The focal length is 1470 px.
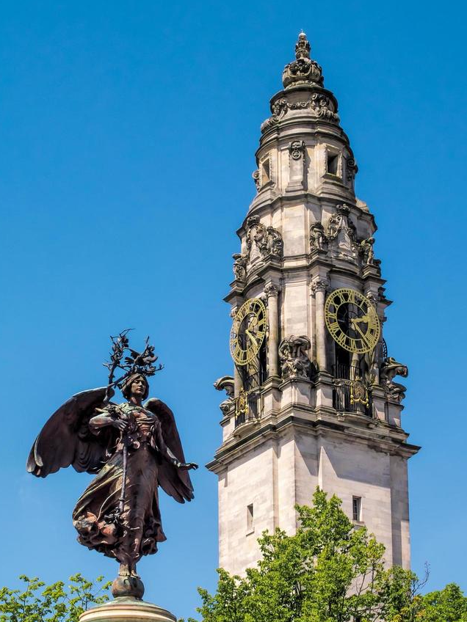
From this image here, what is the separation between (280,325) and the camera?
63961mm

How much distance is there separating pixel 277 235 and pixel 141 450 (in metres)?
51.0

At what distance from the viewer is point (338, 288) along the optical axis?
65.2 m

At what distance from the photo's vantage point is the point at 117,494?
15175mm

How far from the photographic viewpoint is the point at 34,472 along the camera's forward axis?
15.6 metres

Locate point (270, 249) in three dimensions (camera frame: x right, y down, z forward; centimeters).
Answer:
(166, -277, 6554)

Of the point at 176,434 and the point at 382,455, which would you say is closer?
the point at 176,434

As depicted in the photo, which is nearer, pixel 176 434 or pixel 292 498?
pixel 176 434

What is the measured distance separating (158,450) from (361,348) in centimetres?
4870

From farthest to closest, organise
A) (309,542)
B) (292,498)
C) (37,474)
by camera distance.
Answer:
(292,498), (309,542), (37,474)

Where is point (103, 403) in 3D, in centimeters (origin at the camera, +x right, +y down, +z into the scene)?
(-140, 100, 1578)

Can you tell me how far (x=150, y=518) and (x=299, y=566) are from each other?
29.3 meters

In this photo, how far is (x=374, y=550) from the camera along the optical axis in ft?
145

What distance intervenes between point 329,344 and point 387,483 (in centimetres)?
645

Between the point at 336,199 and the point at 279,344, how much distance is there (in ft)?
26.7

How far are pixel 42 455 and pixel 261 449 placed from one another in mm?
46739

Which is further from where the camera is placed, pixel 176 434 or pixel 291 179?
pixel 291 179

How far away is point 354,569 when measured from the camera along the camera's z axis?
153 feet

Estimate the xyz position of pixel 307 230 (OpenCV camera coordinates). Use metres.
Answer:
(3.33, -3.63, 66.29)

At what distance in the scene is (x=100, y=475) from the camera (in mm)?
15373

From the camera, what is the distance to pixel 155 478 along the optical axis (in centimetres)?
1538

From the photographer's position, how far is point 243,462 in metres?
63.2

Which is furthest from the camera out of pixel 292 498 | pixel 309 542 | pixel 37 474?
pixel 292 498
